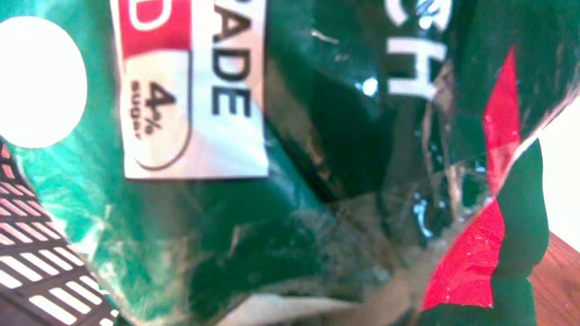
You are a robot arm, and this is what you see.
- point column 554, row 205 camera range: 57.1 cm
- point column 578, row 229 camera range: 59.4 cm
- point column 576, row 229 camera range: 59.5 cm
- point column 577, row 221 camera range: 58.1 cm
- point column 555, row 244 camera range: 61.7 cm
- point column 575, row 231 camera range: 59.9 cm
- viewer distance to point column 565, row 253: 61.9 cm
